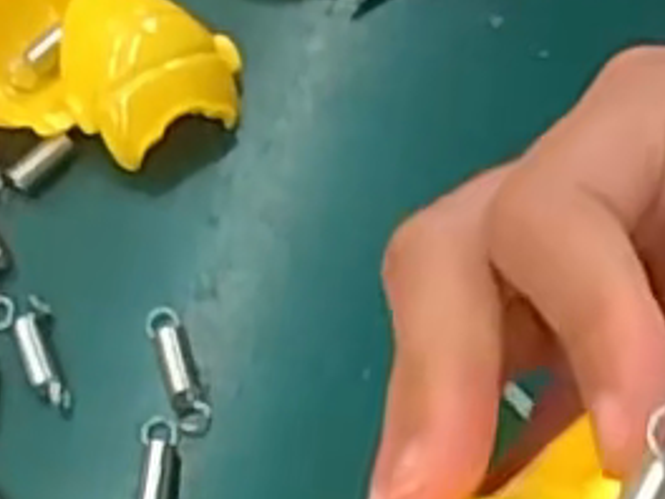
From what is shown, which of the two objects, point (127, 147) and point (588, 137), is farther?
point (127, 147)

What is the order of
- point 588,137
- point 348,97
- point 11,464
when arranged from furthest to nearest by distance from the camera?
point 348,97 > point 11,464 > point 588,137

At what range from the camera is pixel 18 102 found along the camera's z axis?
1.070ft

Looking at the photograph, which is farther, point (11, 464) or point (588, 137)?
point (11, 464)

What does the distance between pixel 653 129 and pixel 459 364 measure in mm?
48

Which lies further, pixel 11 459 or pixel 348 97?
pixel 348 97

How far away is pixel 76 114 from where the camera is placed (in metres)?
0.317

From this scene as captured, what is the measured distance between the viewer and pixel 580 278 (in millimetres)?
197

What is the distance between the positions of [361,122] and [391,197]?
0.065 ft

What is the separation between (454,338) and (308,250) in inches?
4.91

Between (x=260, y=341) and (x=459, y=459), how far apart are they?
0.426ft

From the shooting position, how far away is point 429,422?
0.192 meters

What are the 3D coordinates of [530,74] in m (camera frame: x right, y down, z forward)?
(0.046, -0.041, 0.337)

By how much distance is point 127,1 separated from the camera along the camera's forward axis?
32.7 centimetres

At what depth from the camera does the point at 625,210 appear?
0.204 meters

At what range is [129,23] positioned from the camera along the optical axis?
32.3 cm

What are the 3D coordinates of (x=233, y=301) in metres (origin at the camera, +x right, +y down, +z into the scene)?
(-0.022, 0.011, 0.315)

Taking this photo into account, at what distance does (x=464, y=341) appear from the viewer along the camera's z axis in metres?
0.199

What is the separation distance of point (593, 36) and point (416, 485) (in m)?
0.183

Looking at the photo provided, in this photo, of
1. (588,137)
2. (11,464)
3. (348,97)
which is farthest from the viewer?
(348,97)

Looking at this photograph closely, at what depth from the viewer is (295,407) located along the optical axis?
0.312 meters

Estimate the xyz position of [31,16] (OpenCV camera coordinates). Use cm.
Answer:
(-6.9, -5.3, 33.0)
